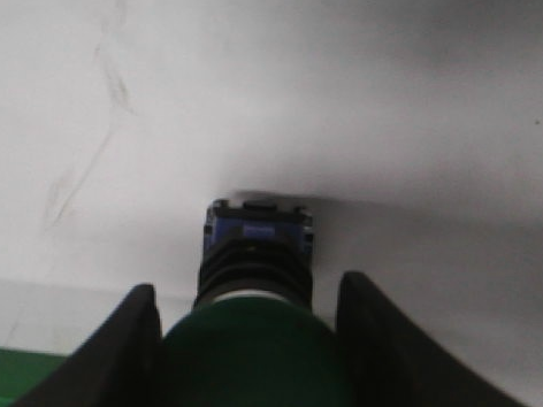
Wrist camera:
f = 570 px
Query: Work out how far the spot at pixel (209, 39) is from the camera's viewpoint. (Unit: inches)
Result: Roughly 6.5 in.
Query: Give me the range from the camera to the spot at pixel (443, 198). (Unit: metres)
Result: Roughly 0.175 m.
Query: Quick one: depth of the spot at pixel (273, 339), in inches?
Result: Roughly 3.8 in.
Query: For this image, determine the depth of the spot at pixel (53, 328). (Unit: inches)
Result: Roughly 7.4 in.
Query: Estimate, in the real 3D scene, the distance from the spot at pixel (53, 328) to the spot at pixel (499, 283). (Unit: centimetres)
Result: Roughly 14.3 cm.
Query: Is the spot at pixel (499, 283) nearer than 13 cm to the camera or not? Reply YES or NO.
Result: NO.
